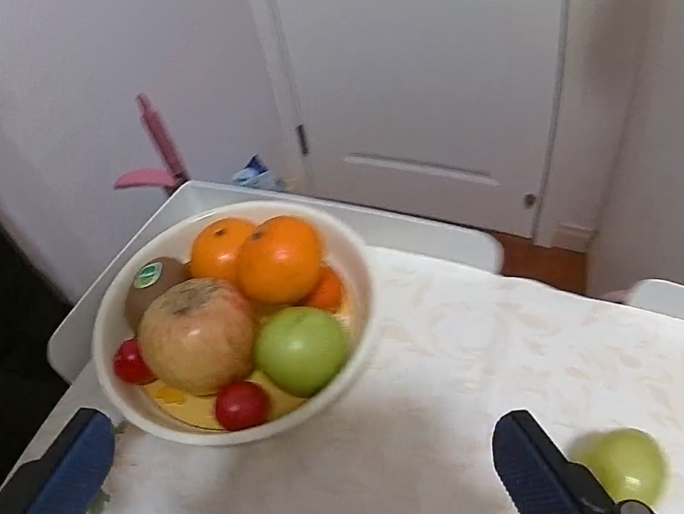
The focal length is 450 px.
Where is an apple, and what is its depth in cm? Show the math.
Position in the image: (300, 347)
Edge pixels: (270, 379), (332, 315)
Size in pixels = sqrt((332 - 270)^2 + (379 - 315)^2) = 89 px
True size: about 4.9 cm
Depth = focal length * true size / size in pixels = 450 * 4.9 / 89 = 24.8 cm
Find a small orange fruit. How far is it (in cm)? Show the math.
Position in the image: (280, 261)
Edge pixels: (279, 216), (279, 303)
Size in pixels = 303 - 216 = 87 px
True size: about 5.1 cm
Depth = focal length * true size / size in pixels = 450 * 5.1 / 87 = 26.4 cm
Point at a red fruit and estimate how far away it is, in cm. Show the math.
Position in the image: (243, 403)
Edge pixels: (215, 405), (269, 405)
Size in pixels = 269 - 215 = 54 px
True size: about 3.0 cm
Depth = focal length * true size / size in pixels = 450 * 3.0 / 54 = 25.0 cm
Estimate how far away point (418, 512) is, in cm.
21.4
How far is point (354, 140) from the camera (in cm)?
131.3
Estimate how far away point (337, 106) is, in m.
1.24
